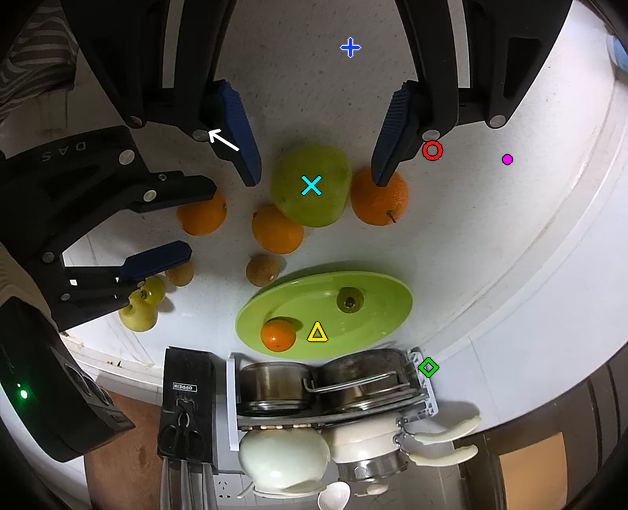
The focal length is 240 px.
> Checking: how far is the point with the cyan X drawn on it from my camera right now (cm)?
11.8
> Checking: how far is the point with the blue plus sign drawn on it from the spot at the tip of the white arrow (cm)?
9.9
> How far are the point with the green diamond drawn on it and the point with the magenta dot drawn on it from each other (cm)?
46.7
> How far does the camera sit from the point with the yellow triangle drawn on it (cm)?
32.4
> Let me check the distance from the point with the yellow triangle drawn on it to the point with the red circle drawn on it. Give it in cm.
27.0
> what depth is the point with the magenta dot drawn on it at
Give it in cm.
16.6
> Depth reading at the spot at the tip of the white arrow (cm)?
7.0
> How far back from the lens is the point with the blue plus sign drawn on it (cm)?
10.4
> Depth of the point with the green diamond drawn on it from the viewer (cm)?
45.4
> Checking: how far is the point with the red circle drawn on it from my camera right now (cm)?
15.8
